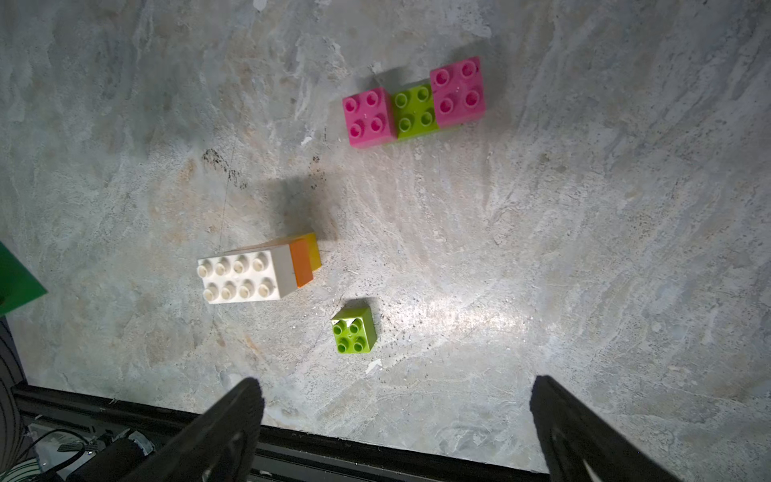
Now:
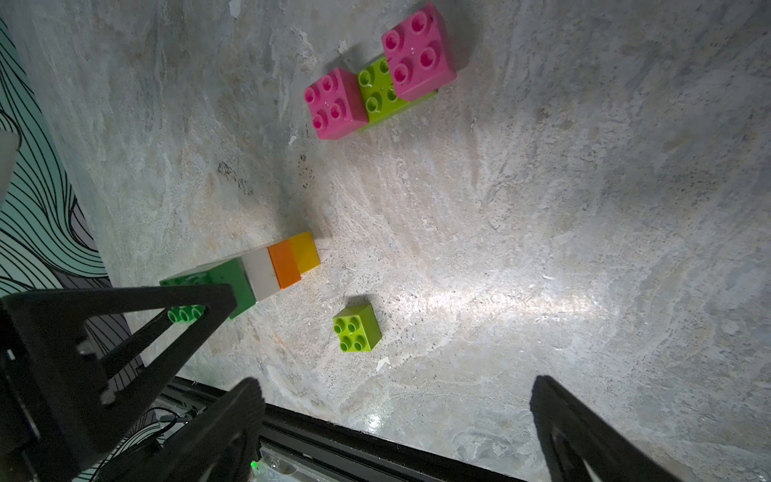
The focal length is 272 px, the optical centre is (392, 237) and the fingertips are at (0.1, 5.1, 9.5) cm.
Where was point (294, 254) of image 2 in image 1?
[308, 252]
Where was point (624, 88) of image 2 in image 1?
[603, 150]
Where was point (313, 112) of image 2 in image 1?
[349, 121]
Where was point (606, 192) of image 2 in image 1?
[584, 223]
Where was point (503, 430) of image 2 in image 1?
[484, 421]
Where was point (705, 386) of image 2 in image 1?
[638, 371]
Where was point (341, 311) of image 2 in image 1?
[337, 314]
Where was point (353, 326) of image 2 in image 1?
[356, 327]
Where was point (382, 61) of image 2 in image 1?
[421, 89]
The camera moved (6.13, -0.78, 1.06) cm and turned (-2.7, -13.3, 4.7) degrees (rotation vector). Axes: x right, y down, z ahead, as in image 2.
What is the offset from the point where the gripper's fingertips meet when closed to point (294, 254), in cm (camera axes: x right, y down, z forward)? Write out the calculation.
Same point in image 1: (308, 252)
Lens distortion: small
Corrected for the turn = (308, 252) rotated by (2.7, 13.3, -4.7) degrees = (375, 243)
Shift in x = 375 - 294 = 81 px
Pixels from centre = 375 - 392 = -17 px
Depth = (focal length * move right - pixels from centre * move ahead) / shift = (272 * 6.13 - (-17) * 1.06) / 81 = (1667.36 - (-18.02)) / 81 = 1685.38 / 81 = 20.8 cm
Right of the camera = (x - centre x) * depth / focal length = (294 - 392) * 20.8 / 272 = -7.5 cm
Down from the camera = (y - centre y) * depth / focal length = (254 - 237) * 20.8 / 272 = 1.3 cm
Offset = (right, down, depth) - fingertips = (-7.5, 1.3, 20.8) - (0.1, 5.1, 9.5) = (-7.6, -3.8, 11.3) cm
Would the fingertips close on that exact spot? no
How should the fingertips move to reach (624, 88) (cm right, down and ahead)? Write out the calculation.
Same point in image 1: (603, 150)
Lens distortion: small
Corrected for the turn = (603, 150) rotated by (2.7, 13.3, -4.7) degrees = (724, 86)
Shift in x = 724 - 624 = 100 px
Pixels from centre = 724 - 392 = 332 px
Depth = (focal length * move right - pixels from centre * move ahead) / shift = (272 * 6.13 - 332 * 1.06) / 100 = (1667.36 - 351.92) / 100 = 1315.44 / 100 = 13.2 cm
Right of the camera ~ 11.3 cm
Down from the camera ~ -6.8 cm
Offset = (right, down, depth) - fingertips = (11.3, -6.8, 13.2) - (0.1, 5.1, 9.5) = (11.2, -11.9, 3.7) cm
Would the fingertips close on that exact spot? no
